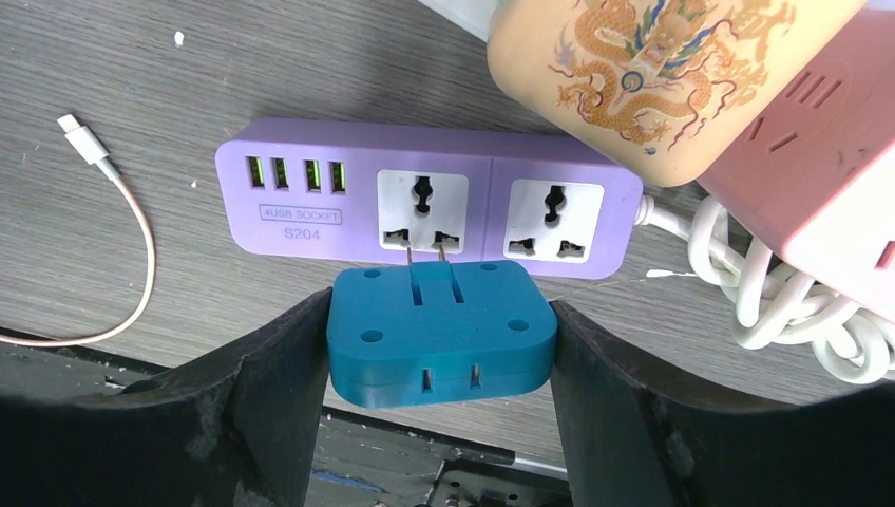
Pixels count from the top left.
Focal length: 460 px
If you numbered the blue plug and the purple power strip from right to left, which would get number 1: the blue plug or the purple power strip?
the blue plug
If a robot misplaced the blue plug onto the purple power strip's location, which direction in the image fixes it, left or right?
right
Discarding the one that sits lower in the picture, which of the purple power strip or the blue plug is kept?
the purple power strip
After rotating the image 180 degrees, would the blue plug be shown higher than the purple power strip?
yes
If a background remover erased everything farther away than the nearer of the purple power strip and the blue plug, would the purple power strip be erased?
yes
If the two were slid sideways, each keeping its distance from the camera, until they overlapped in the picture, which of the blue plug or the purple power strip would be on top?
the blue plug
